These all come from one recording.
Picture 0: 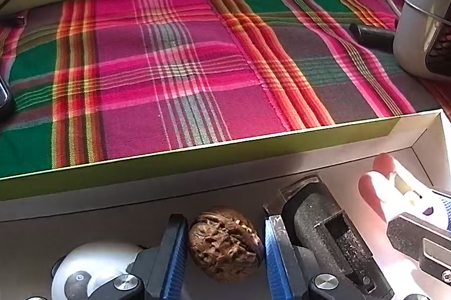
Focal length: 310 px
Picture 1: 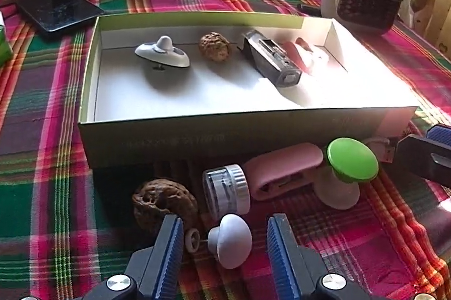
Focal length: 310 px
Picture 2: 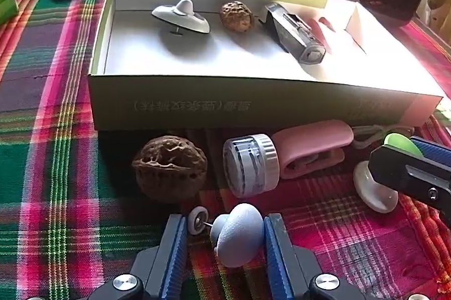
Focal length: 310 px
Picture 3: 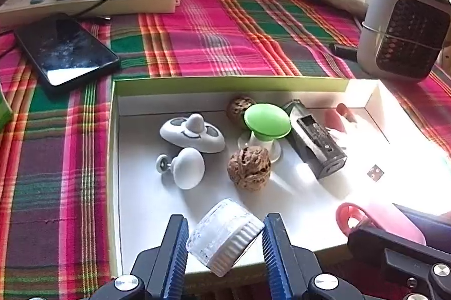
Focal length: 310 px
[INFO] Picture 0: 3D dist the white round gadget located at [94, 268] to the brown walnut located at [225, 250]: 4.6 cm
